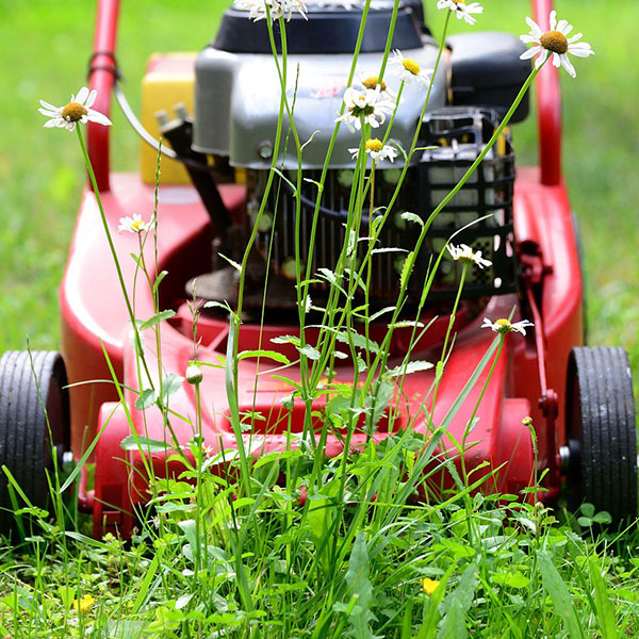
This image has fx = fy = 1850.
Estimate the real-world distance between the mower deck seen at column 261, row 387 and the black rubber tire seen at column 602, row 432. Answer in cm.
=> 28.6 cm
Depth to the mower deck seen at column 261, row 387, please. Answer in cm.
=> 154.4 cm
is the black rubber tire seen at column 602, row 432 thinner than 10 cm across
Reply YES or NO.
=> YES
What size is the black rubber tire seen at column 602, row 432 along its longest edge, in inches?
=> 5.8 in
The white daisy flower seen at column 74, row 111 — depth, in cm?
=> 121.9 cm
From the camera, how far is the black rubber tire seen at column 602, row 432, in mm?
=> 1535 mm
